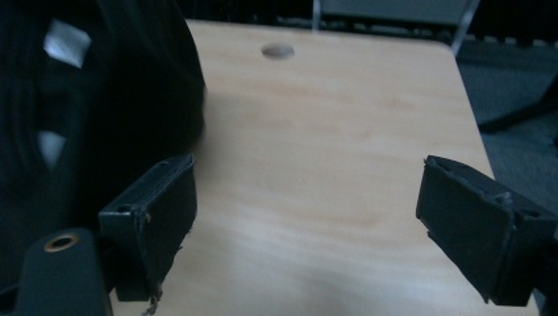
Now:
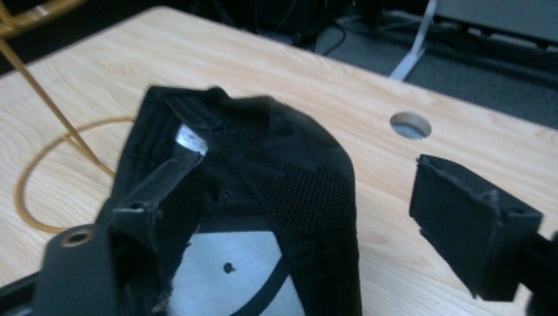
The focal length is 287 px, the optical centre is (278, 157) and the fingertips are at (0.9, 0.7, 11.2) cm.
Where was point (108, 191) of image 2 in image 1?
out of view
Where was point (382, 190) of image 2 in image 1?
[255, 93]
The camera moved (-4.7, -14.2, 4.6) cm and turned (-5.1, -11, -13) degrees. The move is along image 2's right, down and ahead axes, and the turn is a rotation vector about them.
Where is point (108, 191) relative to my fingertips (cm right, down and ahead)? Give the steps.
Same point in image 1: out of view, so can't triangulate
Depth by eye: about 29.4 cm
Right of the camera: about -17.6 cm
Down from the camera: about 3.5 cm
Offset = (right, down, depth) - fingertips = (-17.6, 3.5, 29.4) - (0.9, 0.7, 11.2) = (-18.5, 2.8, 18.2) cm
Between the fingers? no
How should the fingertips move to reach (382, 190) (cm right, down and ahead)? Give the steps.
Same point in image 1: (255, 93)
Lens distortion: small
With the camera's turn undone = (255, 93) rotated by (5.1, 11, 13) degrees = (328, 68)
Disparity in y = 68 - 190 = -122 px
Pixels from centre = 68 - 157 = -89 px
Depth = (focal length * move down - pixels from centre * move ahead) / disparity = (287 * (-14.2) - (-89) * 4.6) / (-122) = (-4075.4 - (-409.4)) / (-122) = -3666 / (-122) = 30.0 cm
Right of the camera = (x - centre x) * depth / focal length = (382 - 278) * 30.0 / 287 = 10.9 cm
Down from the camera = (y - centre y) * depth / focal length = (190 - 157) * 30.0 / 287 = 3.4 cm
Offset = (right, down, depth) - fingertips = (10.9, 3.4, 30.0) - (0.9, 0.7, 11.2) = (10.0, 2.7, 18.8) cm
Between the fingers? no
